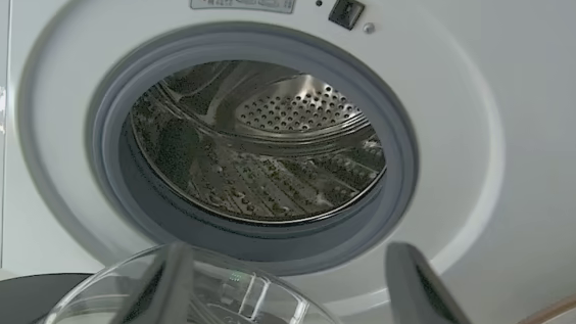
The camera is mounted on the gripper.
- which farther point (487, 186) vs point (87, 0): Point (487, 186).
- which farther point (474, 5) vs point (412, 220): Point (412, 220).
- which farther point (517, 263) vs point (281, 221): Point (281, 221).
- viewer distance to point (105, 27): 0.426 m.
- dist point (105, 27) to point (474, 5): 0.284 m.
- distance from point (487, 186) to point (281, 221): 0.287 m.
